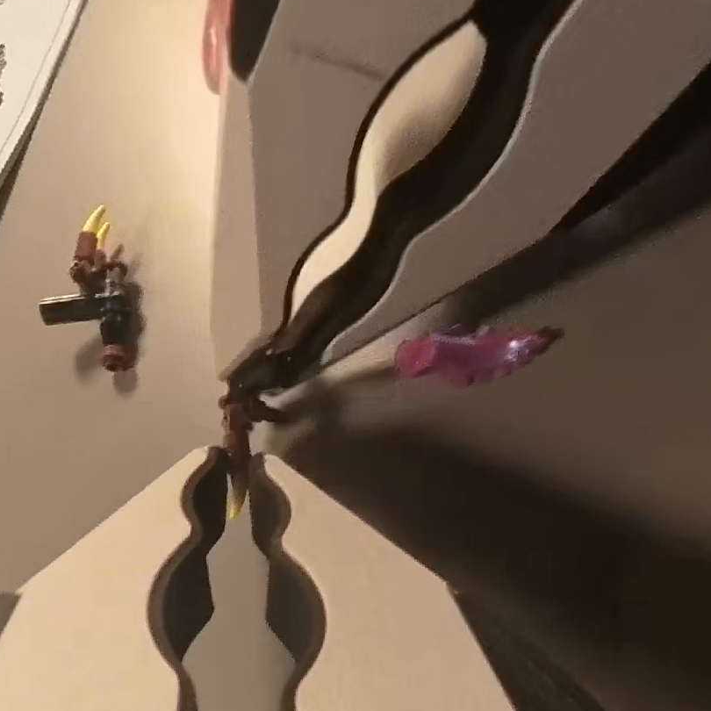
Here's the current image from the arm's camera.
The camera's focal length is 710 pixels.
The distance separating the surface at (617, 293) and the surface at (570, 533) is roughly 0.048 m.
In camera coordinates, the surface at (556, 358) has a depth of 0.150 m.
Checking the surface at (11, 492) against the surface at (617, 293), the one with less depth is the surface at (617, 293).
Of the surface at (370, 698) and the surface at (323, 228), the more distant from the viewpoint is the surface at (323, 228).
